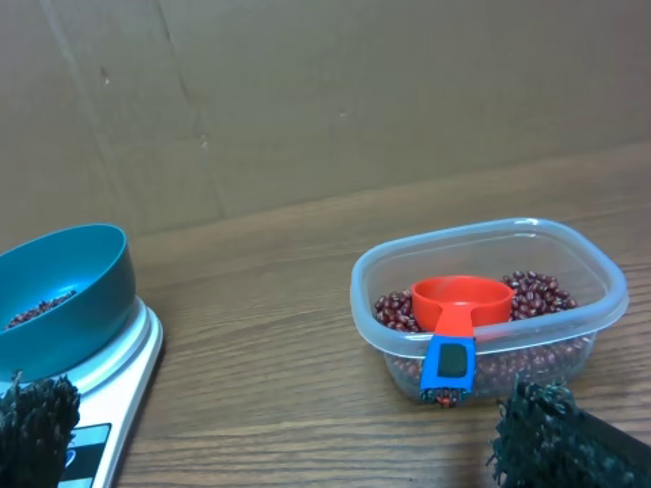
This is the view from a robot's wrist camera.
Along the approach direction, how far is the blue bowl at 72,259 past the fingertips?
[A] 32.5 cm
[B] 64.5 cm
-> A
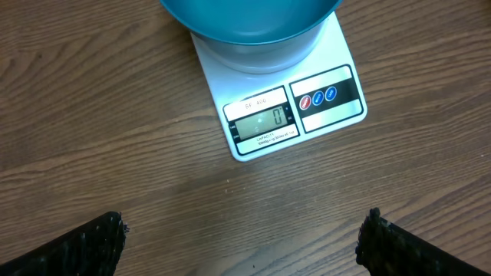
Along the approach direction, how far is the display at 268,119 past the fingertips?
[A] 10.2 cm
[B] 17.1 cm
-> B
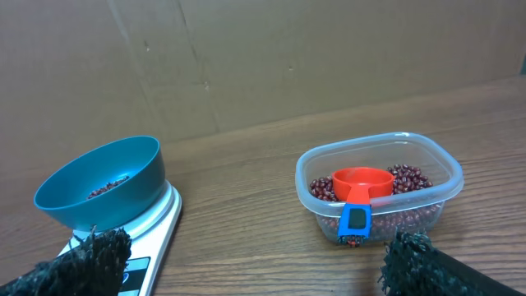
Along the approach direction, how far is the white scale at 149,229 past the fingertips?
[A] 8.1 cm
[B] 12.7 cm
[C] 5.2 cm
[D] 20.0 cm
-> D
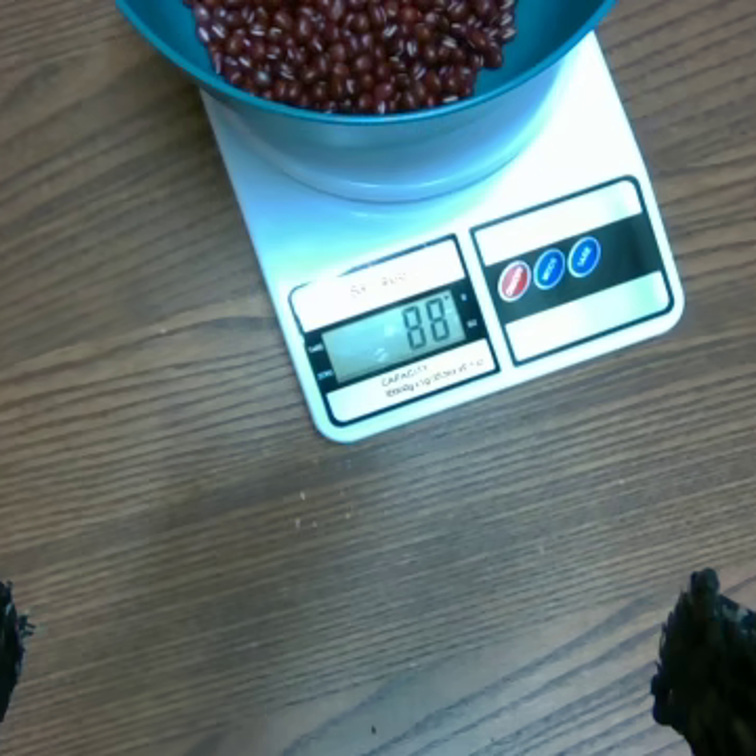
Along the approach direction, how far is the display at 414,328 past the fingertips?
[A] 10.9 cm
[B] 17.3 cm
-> B
